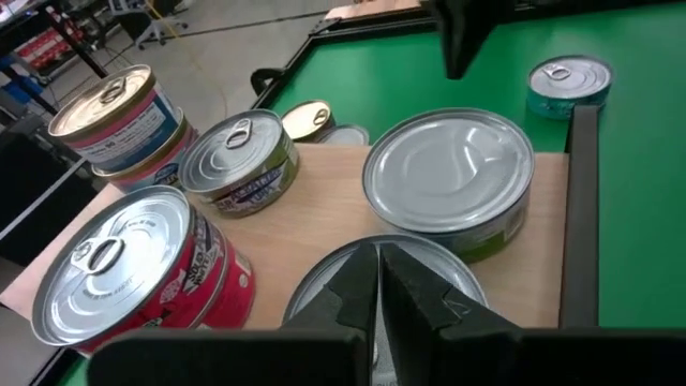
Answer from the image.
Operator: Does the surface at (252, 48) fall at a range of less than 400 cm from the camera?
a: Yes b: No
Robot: a
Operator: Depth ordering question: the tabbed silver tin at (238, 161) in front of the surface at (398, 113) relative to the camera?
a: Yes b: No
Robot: a
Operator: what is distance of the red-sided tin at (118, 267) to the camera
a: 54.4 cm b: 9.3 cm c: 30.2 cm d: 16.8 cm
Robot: d
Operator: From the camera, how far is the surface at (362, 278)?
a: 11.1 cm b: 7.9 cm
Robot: b
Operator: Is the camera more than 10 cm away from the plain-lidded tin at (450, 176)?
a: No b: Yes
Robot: b
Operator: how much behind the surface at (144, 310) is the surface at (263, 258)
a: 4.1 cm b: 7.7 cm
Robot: b
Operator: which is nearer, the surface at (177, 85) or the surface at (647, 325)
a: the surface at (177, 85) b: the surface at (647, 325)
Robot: b
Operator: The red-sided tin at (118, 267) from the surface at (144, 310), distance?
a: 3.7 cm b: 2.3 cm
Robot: a
